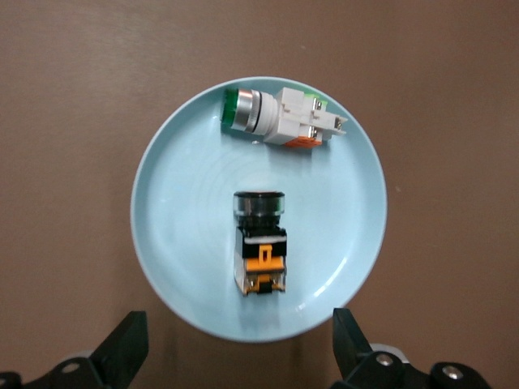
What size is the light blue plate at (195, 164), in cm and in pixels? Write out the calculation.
Real span ~ 18.6 cm
Edge pixels: (258, 77), (258, 341)
Span in pixels = 341 - 77 = 264 px
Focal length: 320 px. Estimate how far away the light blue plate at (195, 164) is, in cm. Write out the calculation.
Distance = focal length * real span / span in pixels = 320 * 18.6 / 264 = 22.5 cm
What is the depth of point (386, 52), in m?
0.26
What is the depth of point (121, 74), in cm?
20.6
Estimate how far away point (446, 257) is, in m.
0.29
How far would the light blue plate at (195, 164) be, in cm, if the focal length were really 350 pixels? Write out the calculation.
Distance = focal length * real span / span in pixels = 350 * 18.6 / 264 = 24.7 cm
